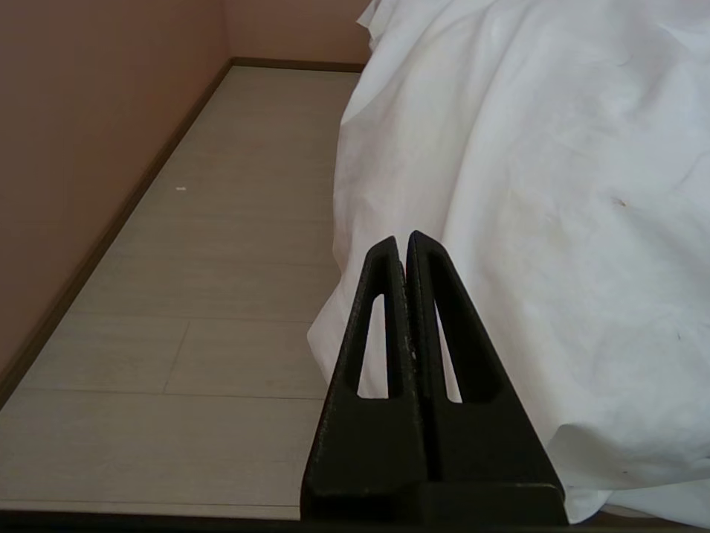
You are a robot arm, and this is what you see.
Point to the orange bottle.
This image doesn't seem to have an orange bottle in it.
What distance is the hanging duvet @ column 590, row 185 from the camera at? Reply in plain English.
The depth is 253 mm.
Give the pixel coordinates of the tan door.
I don't see any tan door in this image.
